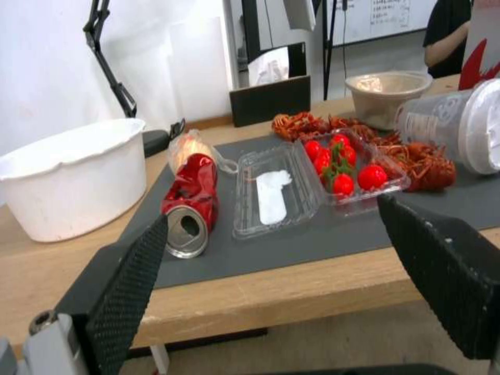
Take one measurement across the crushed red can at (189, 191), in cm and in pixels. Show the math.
Real size ≈ 13.0 cm
Edge pixels: (189, 155), (189, 258)
Apparent size = 258 - 155 = 103 px
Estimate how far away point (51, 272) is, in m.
0.327
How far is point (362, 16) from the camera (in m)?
2.501
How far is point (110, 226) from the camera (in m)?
0.399
